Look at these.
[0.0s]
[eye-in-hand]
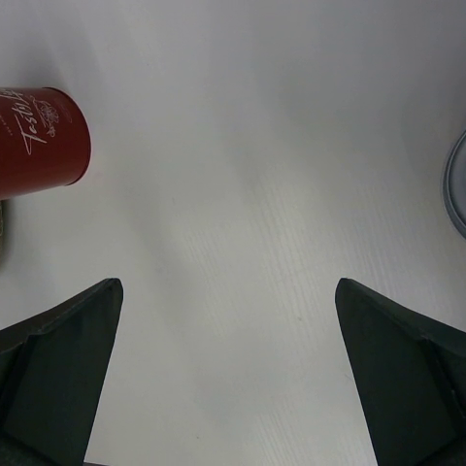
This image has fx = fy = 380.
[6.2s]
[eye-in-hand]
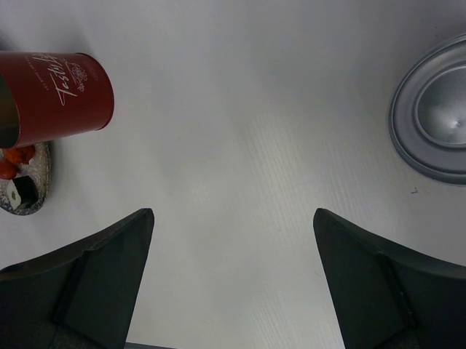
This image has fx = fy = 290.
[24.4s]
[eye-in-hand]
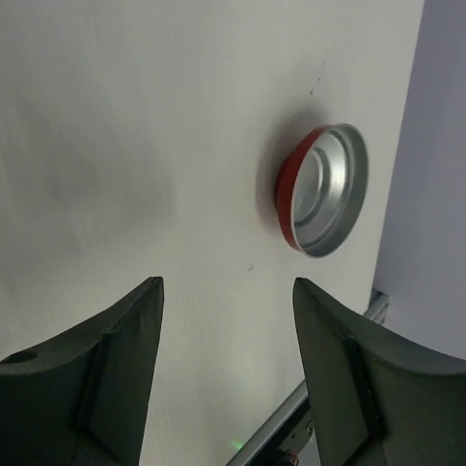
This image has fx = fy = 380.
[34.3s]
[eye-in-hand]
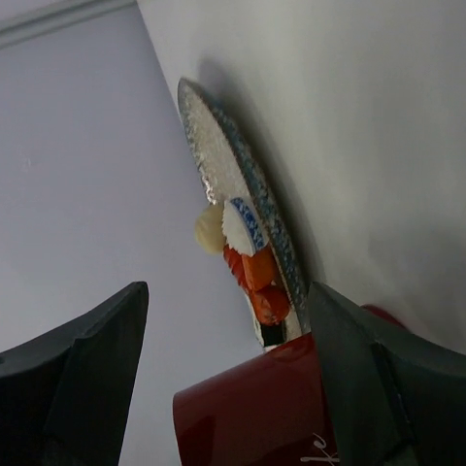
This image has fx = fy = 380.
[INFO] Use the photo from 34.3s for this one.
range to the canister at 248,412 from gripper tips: 0.049 metres.
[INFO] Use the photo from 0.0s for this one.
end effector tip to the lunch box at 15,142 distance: 0.210 metres.
